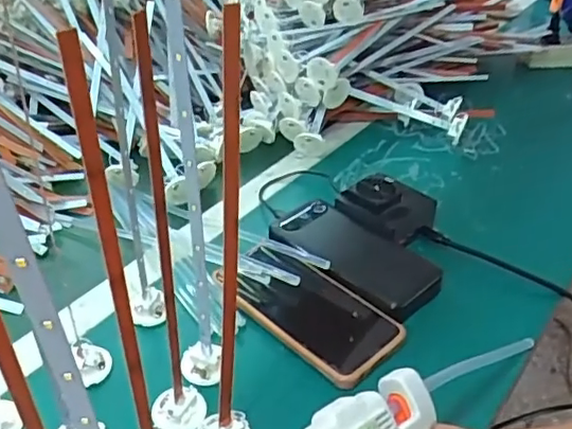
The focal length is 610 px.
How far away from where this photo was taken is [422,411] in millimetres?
340

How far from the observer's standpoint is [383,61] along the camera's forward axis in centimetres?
80.5

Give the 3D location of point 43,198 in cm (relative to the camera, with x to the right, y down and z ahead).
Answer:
(-25.2, -1.7, 62.1)

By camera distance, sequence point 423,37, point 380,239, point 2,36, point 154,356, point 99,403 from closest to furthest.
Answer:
point 99,403
point 154,356
point 380,239
point 2,36
point 423,37

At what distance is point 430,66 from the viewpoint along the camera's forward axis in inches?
32.66

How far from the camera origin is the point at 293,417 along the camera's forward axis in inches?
17.43

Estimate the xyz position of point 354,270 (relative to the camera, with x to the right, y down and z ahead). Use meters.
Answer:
(0.060, 0.049, 0.537)

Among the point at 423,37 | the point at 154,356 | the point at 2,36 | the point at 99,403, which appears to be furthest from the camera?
the point at 423,37

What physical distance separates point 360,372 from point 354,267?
0.108 metres

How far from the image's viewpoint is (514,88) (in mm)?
844

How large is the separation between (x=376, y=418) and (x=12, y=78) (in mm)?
629

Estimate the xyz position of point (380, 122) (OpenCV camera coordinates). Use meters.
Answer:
(0.122, -0.119, 0.801)

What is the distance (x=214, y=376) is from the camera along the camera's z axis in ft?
1.510

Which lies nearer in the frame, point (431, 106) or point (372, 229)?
point (372, 229)

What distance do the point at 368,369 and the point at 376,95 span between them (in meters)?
0.419

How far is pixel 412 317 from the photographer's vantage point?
0.513 m

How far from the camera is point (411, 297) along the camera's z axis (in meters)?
0.519

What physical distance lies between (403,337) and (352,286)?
0.065 m

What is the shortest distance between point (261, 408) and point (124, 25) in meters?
0.562

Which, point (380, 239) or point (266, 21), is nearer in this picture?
point (380, 239)

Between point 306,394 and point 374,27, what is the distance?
1.626ft

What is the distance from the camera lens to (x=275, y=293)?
1.731ft
